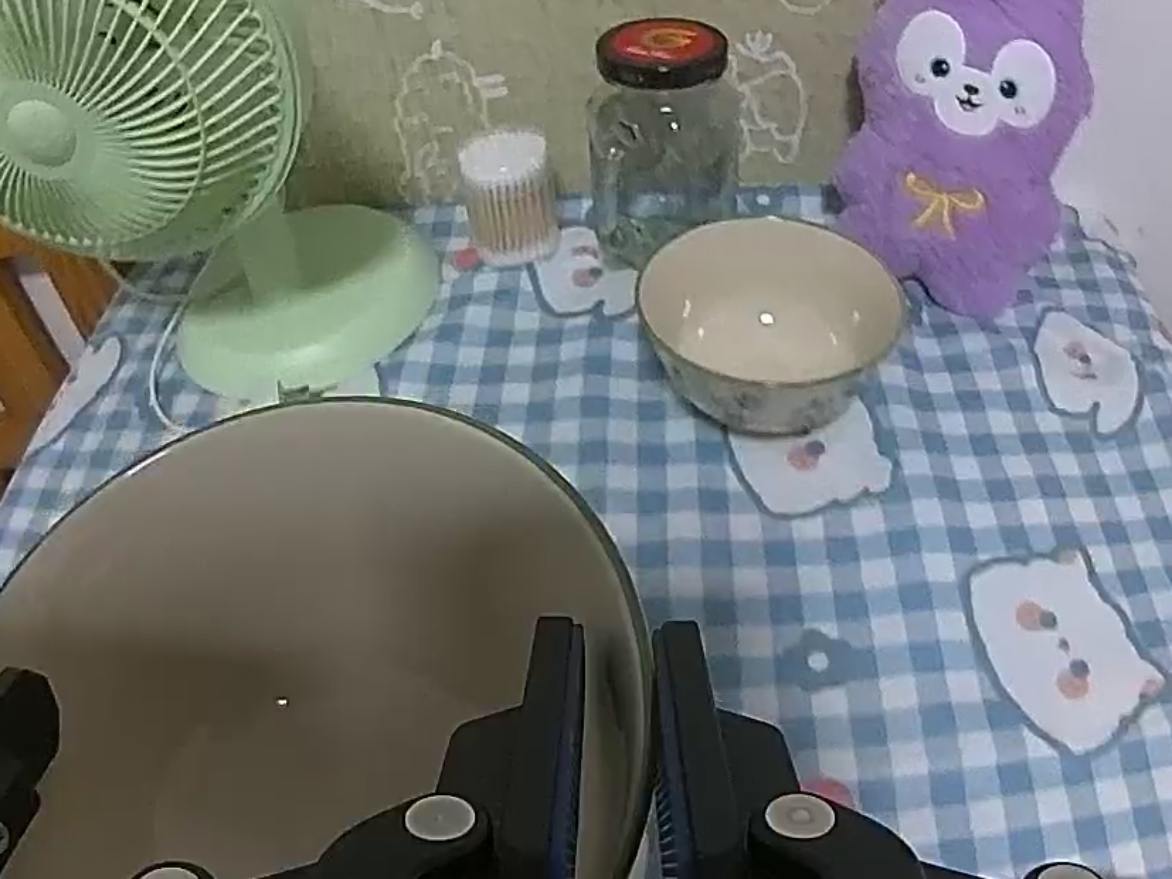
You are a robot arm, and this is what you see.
Would the lens need a shorter focus distance for the green fan than for the purple plush?

Yes

After exchanging the positions of the purple plush and the green fan, would the camera see the green fan as the more distant of the two?

Yes

If someone at the camera is told to take the leftmost of the two, which do they pick, the purple plush or the green fan?

The green fan

Suppose the frame gets spun around a half turn. Would the green fan then be to the left or right of the purple plush?

Right

